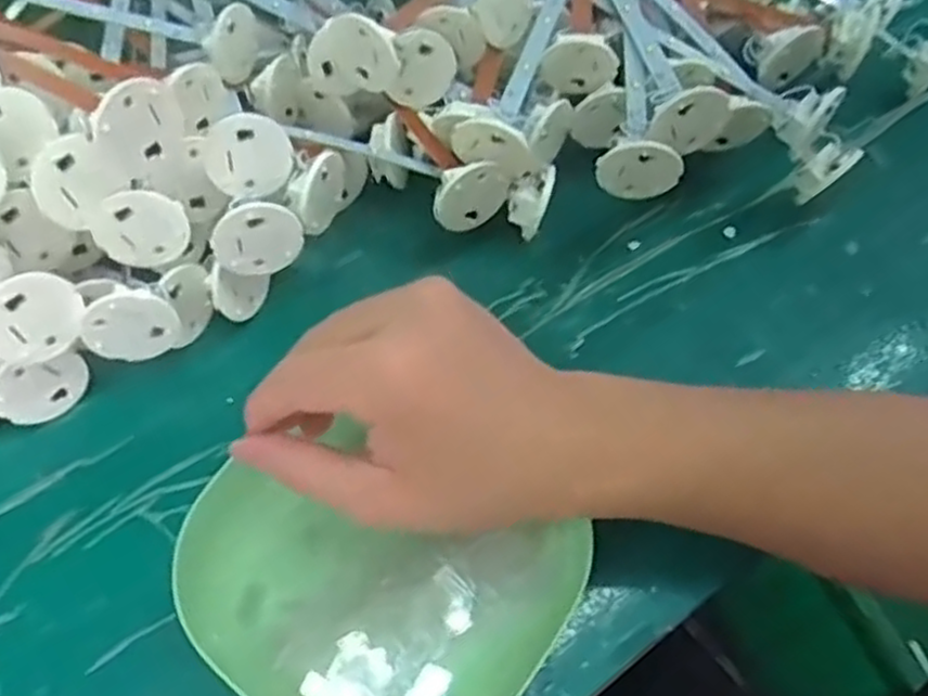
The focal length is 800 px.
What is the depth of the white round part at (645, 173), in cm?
37.1
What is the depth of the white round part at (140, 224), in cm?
34.4
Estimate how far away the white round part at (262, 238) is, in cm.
35.0
